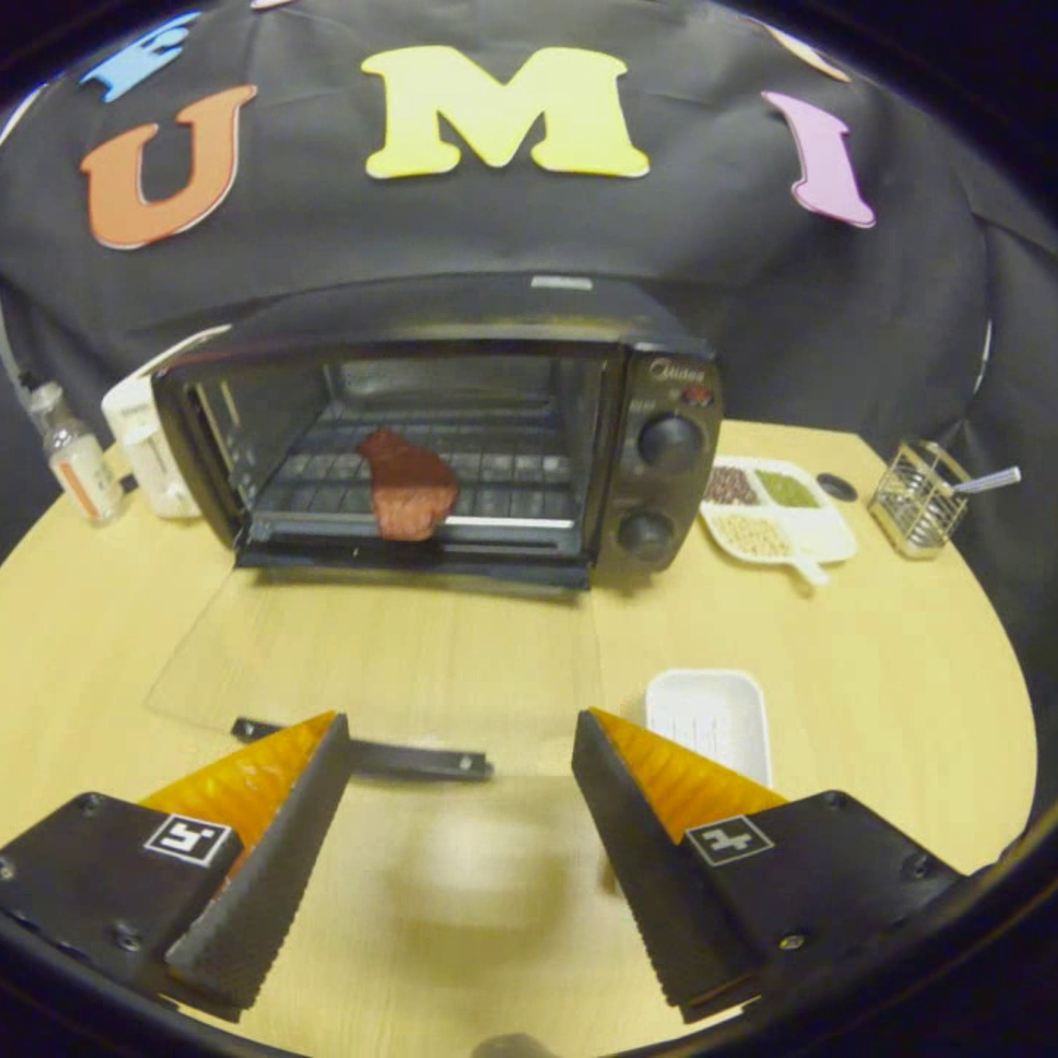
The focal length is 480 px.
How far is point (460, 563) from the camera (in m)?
0.334
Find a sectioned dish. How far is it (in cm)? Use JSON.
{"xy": [776, 509], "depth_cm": 37.6}
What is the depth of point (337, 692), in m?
0.277
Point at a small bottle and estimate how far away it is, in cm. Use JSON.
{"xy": [78, 465], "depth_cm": 37.7}
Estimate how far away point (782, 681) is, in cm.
26.0
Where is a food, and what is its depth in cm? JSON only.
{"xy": [406, 482], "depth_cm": 33.4}
